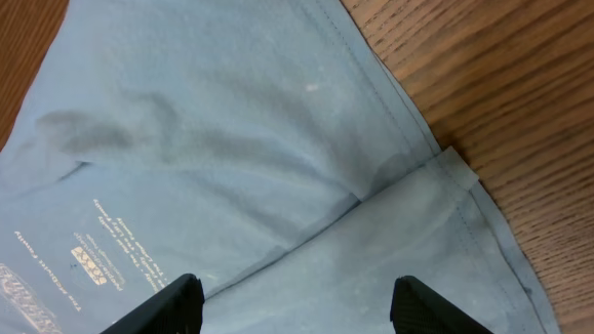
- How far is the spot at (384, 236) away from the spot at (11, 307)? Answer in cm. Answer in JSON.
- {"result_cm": 43.6}
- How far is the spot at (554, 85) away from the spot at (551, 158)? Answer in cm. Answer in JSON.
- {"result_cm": 3.4}
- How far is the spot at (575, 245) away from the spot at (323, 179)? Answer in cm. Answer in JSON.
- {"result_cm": 13.3}
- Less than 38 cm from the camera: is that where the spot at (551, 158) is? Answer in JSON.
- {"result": true}
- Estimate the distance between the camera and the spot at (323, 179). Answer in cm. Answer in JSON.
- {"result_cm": 20.0}
